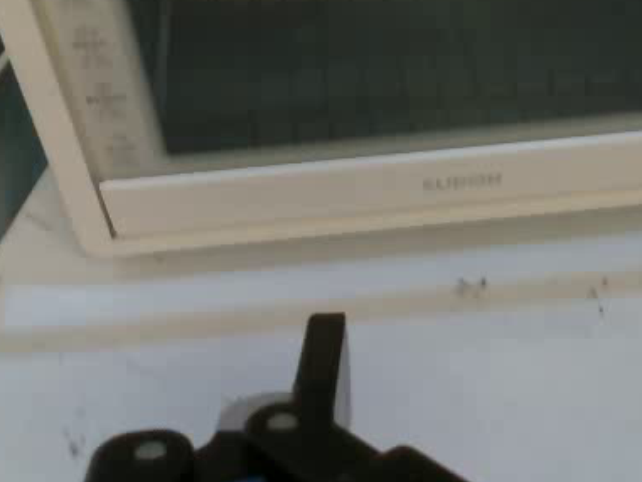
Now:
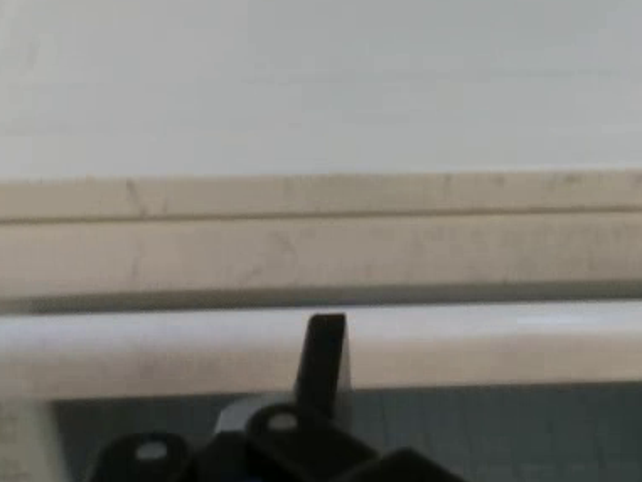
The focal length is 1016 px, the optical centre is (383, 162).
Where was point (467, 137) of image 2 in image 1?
out of view
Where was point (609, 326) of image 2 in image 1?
out of view
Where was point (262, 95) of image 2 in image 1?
out of view
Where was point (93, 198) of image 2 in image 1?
out of view
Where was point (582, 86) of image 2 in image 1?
out of view
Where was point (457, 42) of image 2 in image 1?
out of view
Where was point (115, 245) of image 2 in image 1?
out of view
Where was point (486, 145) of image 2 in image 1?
out of view
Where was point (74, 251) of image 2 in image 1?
out of view
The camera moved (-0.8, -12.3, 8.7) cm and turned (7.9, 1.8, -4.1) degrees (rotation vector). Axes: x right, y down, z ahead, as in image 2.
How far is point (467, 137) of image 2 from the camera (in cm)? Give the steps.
Same point in image 1: out of view, so can't triangulate
Estimated depth ≈ 33.5 cm
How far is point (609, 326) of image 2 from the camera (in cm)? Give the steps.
Same point in image 1: out of view, so can't triangulate
Estimated depth ≈ 29.5 cm
